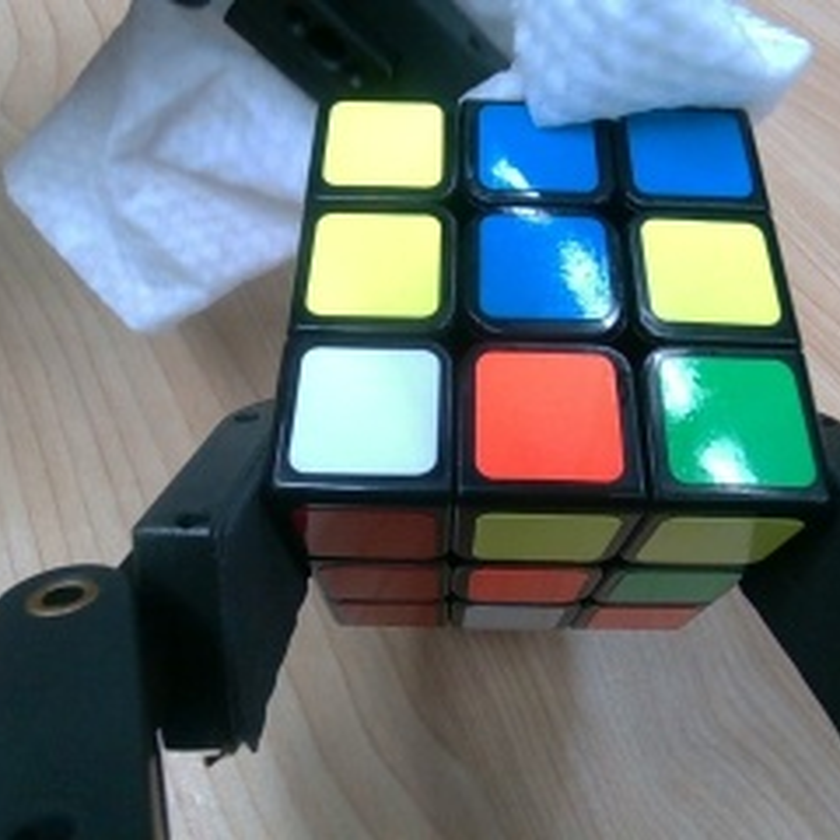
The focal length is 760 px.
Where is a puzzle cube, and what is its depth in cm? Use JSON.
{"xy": [547, 295], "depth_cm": 8.0}
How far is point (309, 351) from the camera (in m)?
0.077
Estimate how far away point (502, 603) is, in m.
0.097
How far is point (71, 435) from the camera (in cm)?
16.8
